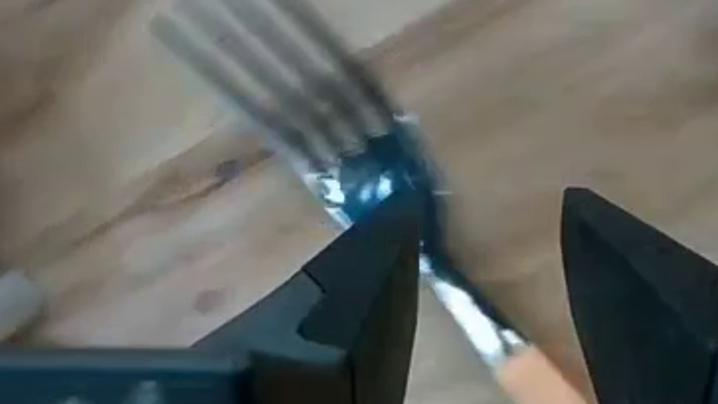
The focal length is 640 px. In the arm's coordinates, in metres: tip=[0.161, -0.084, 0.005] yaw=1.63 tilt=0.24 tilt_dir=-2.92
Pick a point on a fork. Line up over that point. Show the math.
Fork: pixel (321, 107)
Where the gripper would land: (493, 191)
Error right in the image ≈ -0.035 m
Error up in the image ≈ 0.017 m
Image right, in the arm's axes = (cos(yaw), sin(yaw)) = (cos(1.63), sin(1.63)) = (-0.059, 0.998)
Image up, in the arm's axes = (-sin(yaw), cos(yaw)) = (-0.998, -0.059)
Move = error right × image right + error up × image up = -0.035 × (-0.059, 0.998) + 0.017 × (-0.998, -0.059) = (-0.015, -0.036) m
Goal = tip + move = (0.161, -0.084) + (-0.015, -0.036) = (0.146, -0.120) m
Length of the move = √((-0.015)² + (-0.036)²) = 0.039 m
Lined up before the move (within 0.02 m)? 0.039 ≥ 0.02, so no
